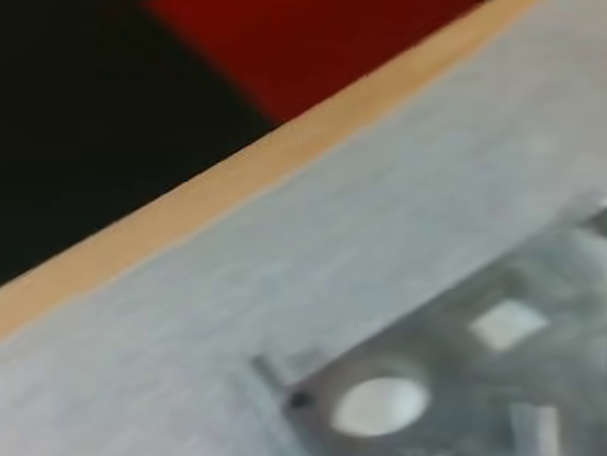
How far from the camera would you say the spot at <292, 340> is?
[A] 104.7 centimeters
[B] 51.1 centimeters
[B] 51.1 centimeters
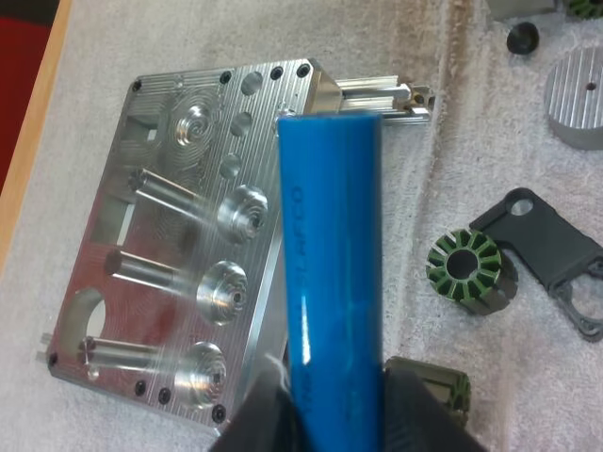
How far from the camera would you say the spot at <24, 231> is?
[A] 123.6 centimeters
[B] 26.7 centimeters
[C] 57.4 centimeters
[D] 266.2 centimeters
[C] 57.4 centimeters
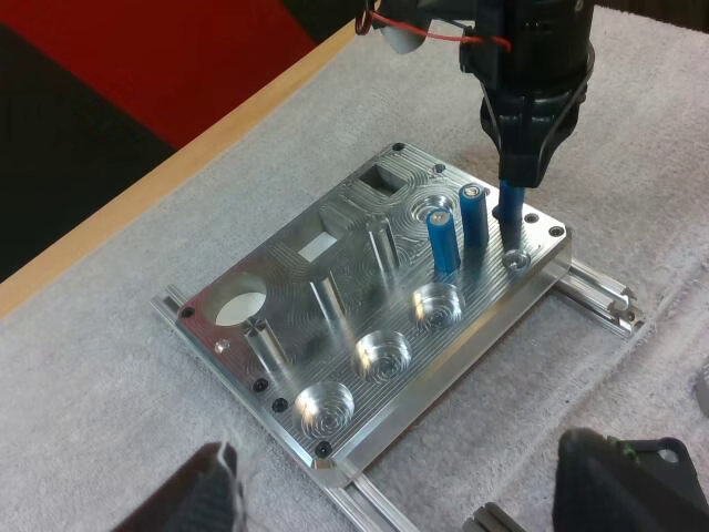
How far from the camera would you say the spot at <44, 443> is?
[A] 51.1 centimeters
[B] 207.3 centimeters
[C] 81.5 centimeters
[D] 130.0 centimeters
[A] 51.1 centimeters
